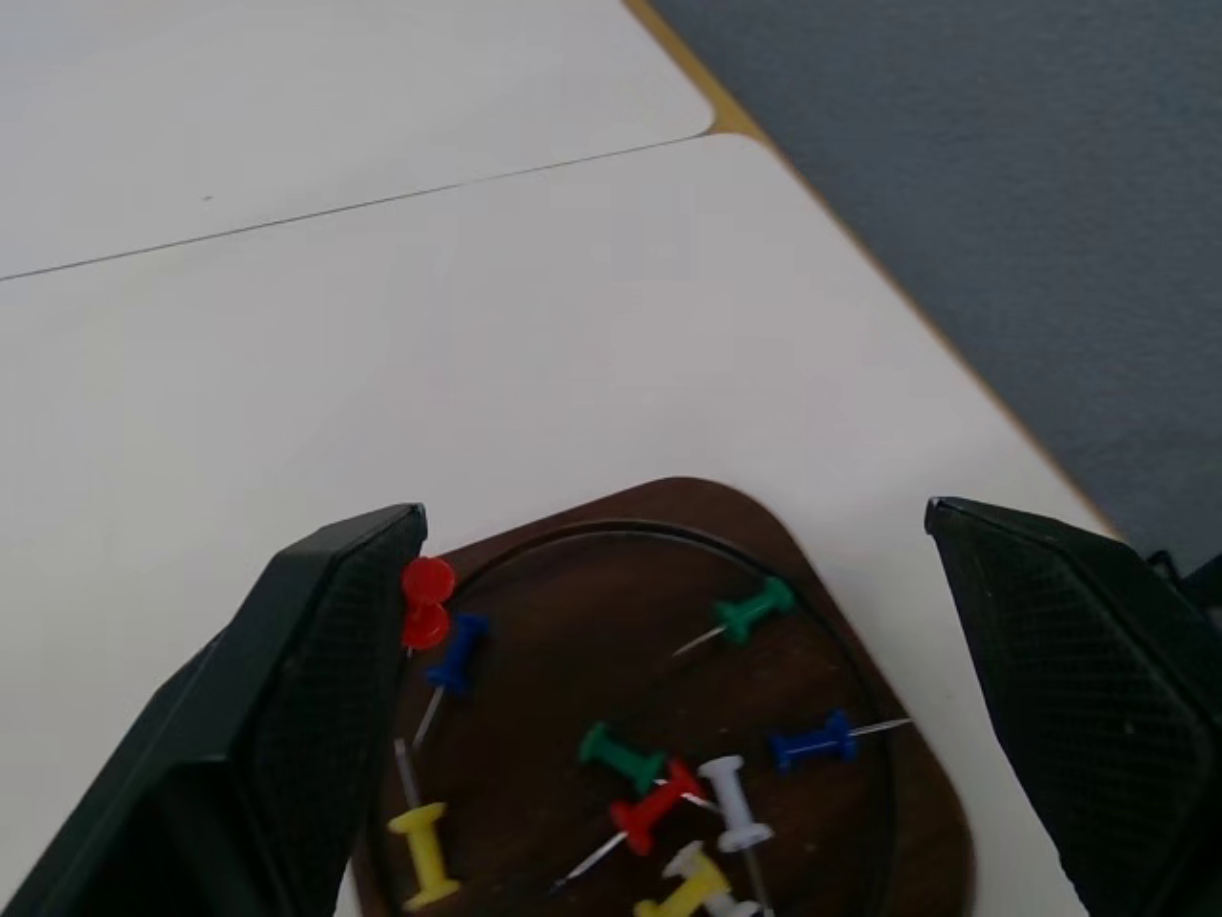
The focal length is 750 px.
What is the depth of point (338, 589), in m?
0.073
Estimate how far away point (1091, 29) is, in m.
0.349
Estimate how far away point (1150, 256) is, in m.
0.384
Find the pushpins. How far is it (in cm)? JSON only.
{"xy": [650, 782], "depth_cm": 18.5}
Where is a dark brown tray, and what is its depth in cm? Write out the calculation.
Location: (841, 801)
Edge pixels: (447, 698), (894, 698)
Span in pixels = 894 - 447 = 447 px
Actual span: about 11.9 cm
Distance from the camera = focal length * actual span / span in pixels = 750 * 11.9 / 447 = 20.0 cm
